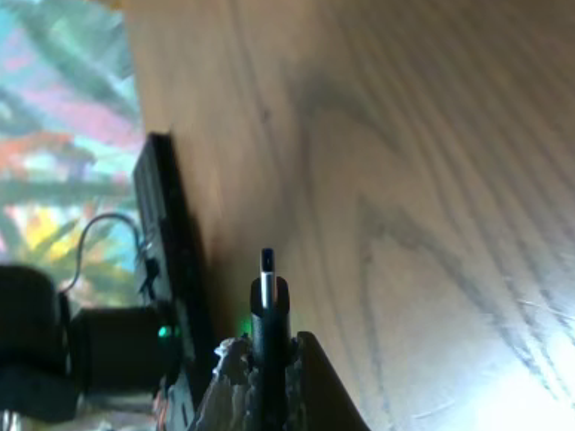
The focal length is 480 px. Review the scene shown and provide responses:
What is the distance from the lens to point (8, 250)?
3.661 feet

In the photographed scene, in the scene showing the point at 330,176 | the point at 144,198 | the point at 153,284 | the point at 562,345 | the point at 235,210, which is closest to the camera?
the point at 562,345

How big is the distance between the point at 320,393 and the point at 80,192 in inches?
42.40

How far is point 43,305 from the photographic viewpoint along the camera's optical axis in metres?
0.29

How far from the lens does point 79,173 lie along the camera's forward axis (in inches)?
39.16

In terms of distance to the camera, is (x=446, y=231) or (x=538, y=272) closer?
(x=538, y=272)

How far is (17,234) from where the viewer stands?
108.0cm

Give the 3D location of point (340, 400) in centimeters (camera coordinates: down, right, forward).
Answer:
(2.6, 0.7, 6.9)

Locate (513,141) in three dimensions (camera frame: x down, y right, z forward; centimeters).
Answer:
(-2.5, 7.7, 16.8)

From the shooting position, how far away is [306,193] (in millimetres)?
265

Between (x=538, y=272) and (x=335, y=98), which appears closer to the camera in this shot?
(x=538, y=272)

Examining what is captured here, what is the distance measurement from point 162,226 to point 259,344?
31.9 centimetres

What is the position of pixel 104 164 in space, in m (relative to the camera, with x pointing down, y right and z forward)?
(-0.109, -0.387, 0.996)

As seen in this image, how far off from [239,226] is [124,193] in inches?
32.71

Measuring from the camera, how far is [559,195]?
0.506 ft

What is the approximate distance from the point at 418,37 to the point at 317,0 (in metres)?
0.09

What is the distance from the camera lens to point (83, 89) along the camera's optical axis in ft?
2.75

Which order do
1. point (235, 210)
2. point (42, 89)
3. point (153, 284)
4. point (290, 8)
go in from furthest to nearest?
1. point (42, 89)
2. point (153, 284)
3. point (235, 210)
4. point (290, 8)

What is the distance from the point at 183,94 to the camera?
441 millimetres

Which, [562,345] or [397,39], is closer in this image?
[562,345]

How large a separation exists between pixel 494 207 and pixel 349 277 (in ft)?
0.26

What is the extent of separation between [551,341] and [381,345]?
0.07 m

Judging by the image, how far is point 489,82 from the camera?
6.97 inches
